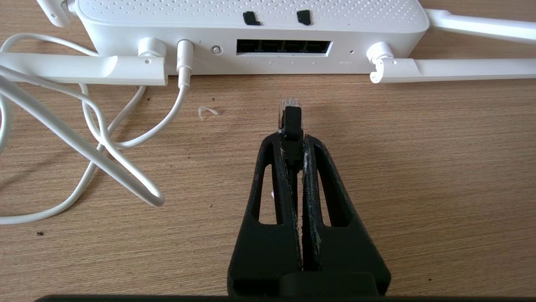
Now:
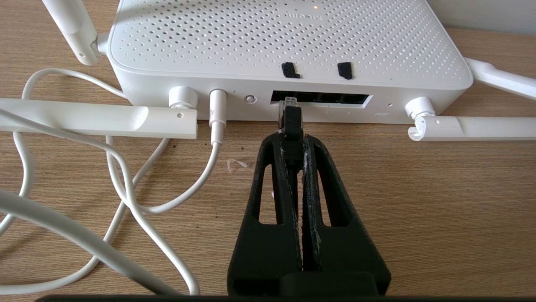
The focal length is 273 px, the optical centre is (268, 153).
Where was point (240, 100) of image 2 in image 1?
[207, 51]
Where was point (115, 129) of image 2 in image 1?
[87, 76]
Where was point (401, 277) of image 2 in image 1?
[363, 204]
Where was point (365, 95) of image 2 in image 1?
[326, 43]
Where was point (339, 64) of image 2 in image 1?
[298, 12]
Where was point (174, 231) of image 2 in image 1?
[149, 170]
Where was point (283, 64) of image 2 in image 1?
[244, 13]
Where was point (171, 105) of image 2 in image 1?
[140, 54]
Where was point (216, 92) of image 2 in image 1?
[182, 42]
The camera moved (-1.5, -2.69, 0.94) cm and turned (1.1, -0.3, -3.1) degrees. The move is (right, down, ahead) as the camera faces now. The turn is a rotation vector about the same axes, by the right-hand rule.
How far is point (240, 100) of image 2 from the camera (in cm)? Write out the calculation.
Match in image 1: (207, 51)
Lens distortion: small
Without the rotation = (207, 51) rotated by (-1.1, 0.3, 3.1) degrees = (214, 54)
Shift in y = 54 − 100 = -46 px
Pixels from centre = 54 − 153 = -99 px
Depth = (focal length × move down − pixels from centre × move ahead) ÷ shift = (273 × (-2.69) − (-99) × 0.94) ÷ (-46) = (-734.37 − (-93.06)) ÷ (-46) = -641.31 ÷ (-46) = 13.9 cm
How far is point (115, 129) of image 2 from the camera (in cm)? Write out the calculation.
Match in image 1: (87, 76)
Lens distortion: small
Without the rotation = (87, 76) rotated by (-1.1, 0.3, 3.1) degrees = (94, 72)
Shift in y = 72 − 129 = -57 px
Pixels from centre = 72 − 153 = -81 px
Depth = (focal length × move down − pixels from centre × move ahead) ÷ shift = (273 × (-2.69) − (-81) × 0.94) ÷ (-57) = (-734.37 − (-76.14)) ÷ (-57) = -658.23 ÷ (-57) = 11.5 cm
